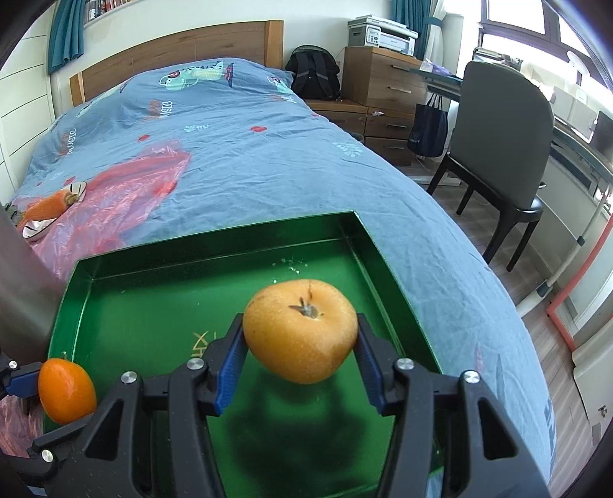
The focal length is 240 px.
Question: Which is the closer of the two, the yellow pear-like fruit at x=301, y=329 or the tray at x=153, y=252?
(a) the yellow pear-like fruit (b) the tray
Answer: (a) the yellow pear-like fruit

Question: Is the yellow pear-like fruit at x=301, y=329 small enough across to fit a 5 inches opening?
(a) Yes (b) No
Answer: (a) Yes

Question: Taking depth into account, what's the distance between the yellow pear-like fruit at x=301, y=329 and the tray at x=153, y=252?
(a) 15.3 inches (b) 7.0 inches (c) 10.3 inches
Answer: (b) 7.0 inches

